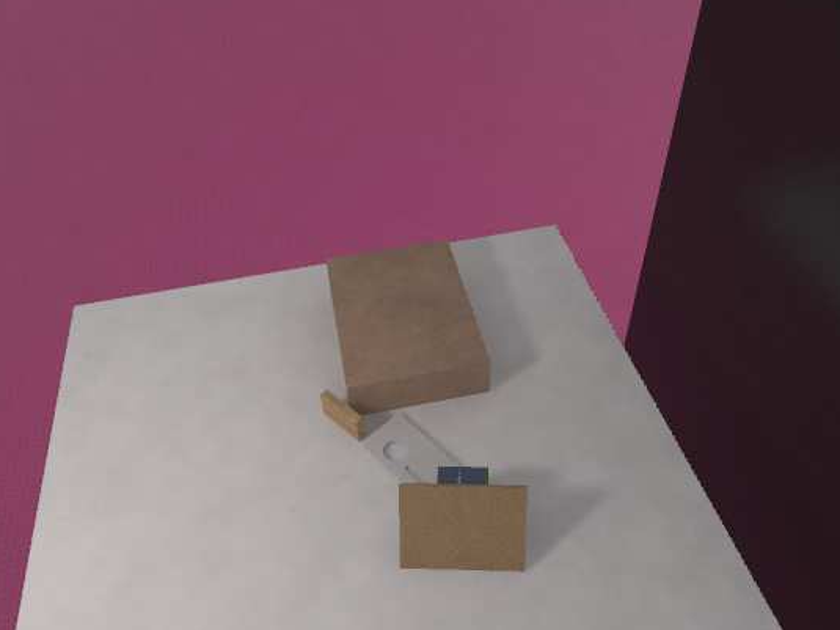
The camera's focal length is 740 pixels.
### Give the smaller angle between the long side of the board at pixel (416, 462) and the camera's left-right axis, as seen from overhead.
47°

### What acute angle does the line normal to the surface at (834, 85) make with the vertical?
90°

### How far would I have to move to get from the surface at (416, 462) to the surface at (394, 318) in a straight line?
8 inches

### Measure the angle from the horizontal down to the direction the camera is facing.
46°

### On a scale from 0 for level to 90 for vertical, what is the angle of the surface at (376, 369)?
0°

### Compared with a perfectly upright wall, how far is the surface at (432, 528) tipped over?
32°

